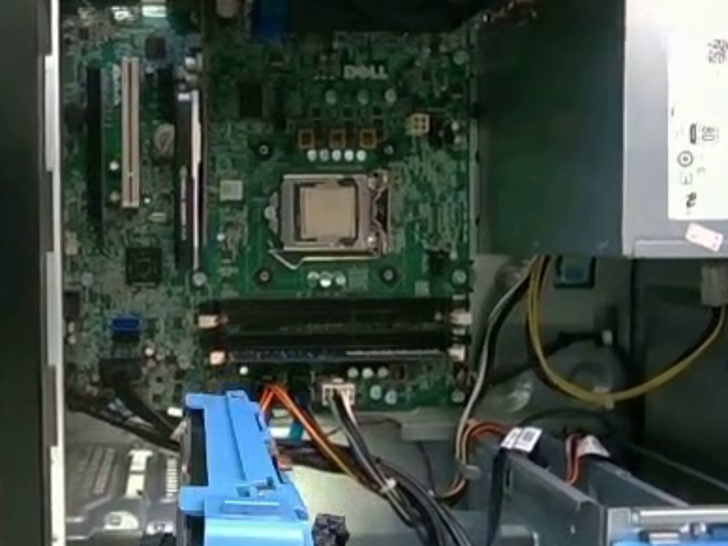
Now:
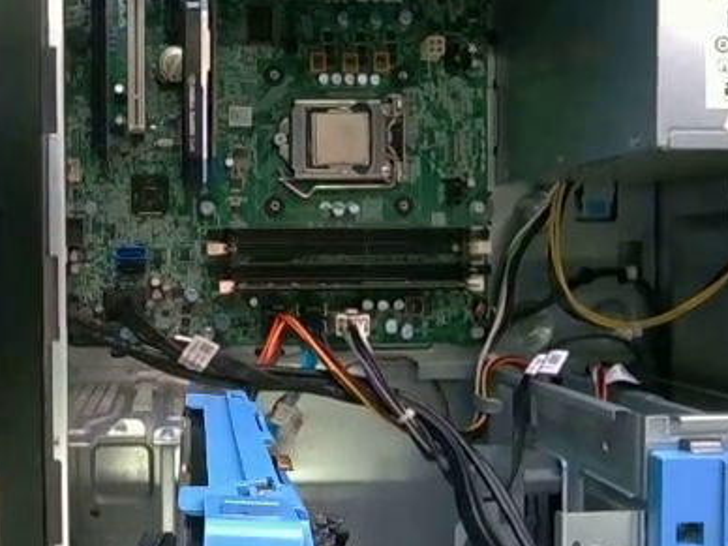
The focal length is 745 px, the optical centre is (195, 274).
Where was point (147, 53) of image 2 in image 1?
[141, 130]
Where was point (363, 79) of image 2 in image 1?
[349, 155]
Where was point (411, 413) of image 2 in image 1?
[392, 483]
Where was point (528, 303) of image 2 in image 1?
[507, 367]
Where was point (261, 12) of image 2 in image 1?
[251, 89]
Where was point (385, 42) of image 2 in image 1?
[372, 117]
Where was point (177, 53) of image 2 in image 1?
[170, 130]
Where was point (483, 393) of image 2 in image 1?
[462, 457]
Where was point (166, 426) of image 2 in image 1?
[158, 513]
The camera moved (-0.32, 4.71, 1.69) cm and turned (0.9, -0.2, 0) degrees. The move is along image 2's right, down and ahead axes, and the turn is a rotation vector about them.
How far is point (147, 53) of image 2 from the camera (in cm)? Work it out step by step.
In image 1: (141, 130)
Lens distortion: small
Corrected for the turn = (141, 130) rotated by (-0.9, 0.2, 0) degrees = (144, 142)
Disparity in y = 142 - 53 = 89 px
Pixels from centre = 142 - 274 = -132 px
Depth = (focal length × move down - pixels from centre × move ahead) / disparity = (745 × 4.71 - (-132) × 1.69) / 89 = (3508.95 - (-223.08)) / 89 = 3732.03 / 89 = 41.9 cm
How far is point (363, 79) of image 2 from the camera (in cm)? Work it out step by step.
In image 1: (349, 155)
Lens distortion: small
Corrected for the turn = (349, 155) rotated by (-0.9, 0.2, 0) degrees = (351, 167)
Disparity in y = 167 - 79 = 88 px
Pixels from centre = 167 - 274 = -107 px
Depth = (focal length × move down - pixels from centre × move ahead) / disparity = (745 × 4.71 - (-107) × 1.69) / 88 = (3508.95 - (-180.83)) / 88 = 3689.78 / 88 = 41.9 cm
